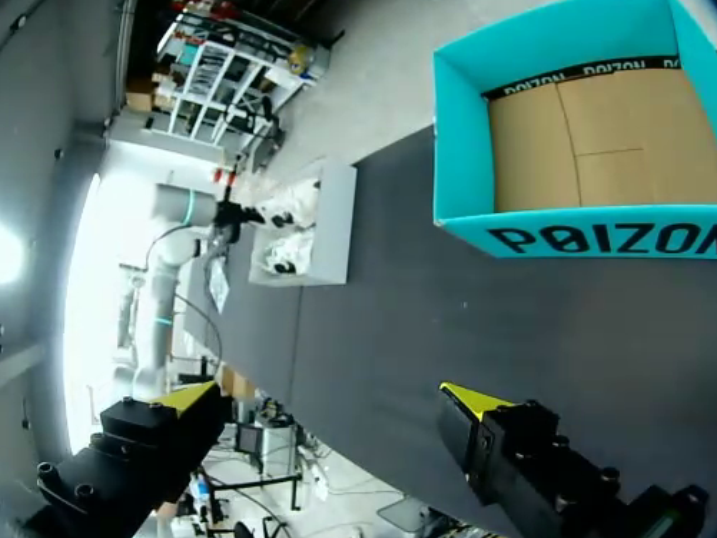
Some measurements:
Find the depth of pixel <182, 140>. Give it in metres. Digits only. 4.25
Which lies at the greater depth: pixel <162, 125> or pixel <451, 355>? pixel <162, 125>
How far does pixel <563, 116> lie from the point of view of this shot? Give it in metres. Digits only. 0.33
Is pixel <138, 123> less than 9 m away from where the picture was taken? Yes.
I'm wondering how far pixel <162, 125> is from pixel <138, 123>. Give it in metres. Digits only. 0.47
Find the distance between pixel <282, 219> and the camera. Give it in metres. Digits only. 0.80
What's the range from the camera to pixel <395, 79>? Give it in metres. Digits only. 1.96
